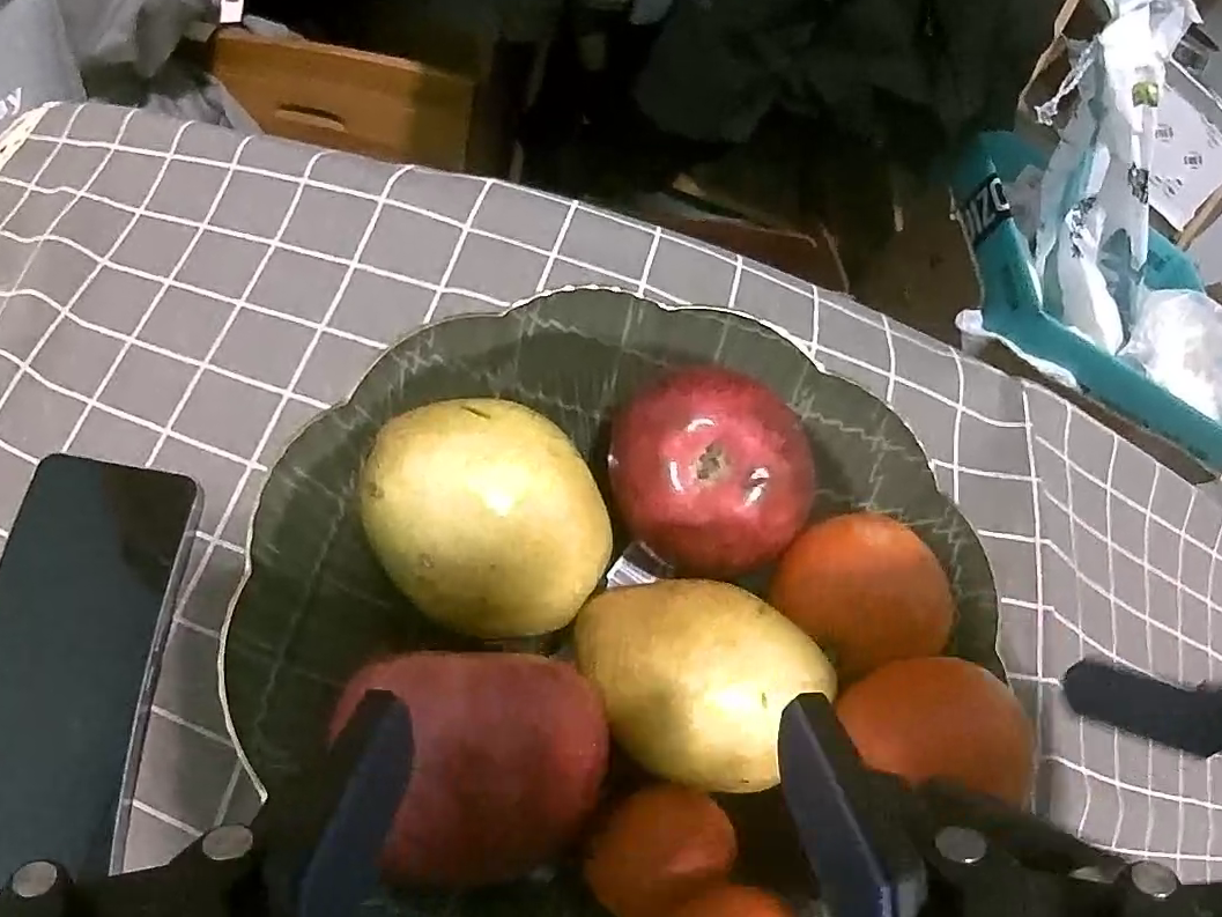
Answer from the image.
I'd like the distance from the camera to the black phone near 52,705. A rough figure will do. -> 7 in
